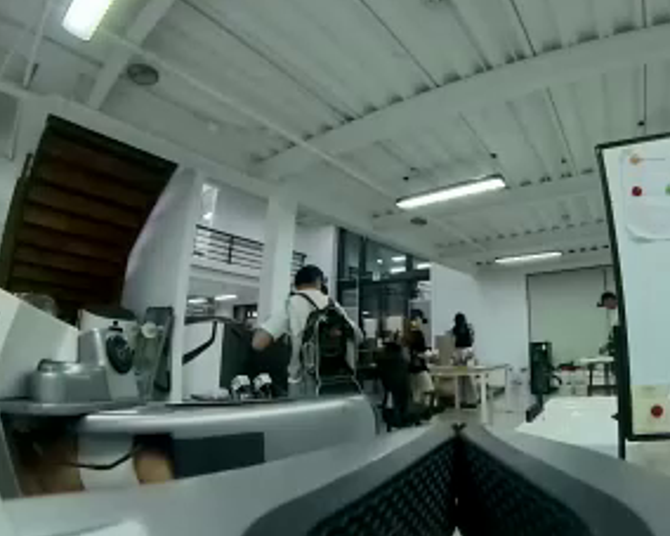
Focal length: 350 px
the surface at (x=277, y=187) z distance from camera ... 3.59 meters
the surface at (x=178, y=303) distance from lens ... 2.98 meters
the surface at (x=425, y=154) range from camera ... 3.08 meters
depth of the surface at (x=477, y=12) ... 1.56 meters
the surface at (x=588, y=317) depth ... 3.53 meters
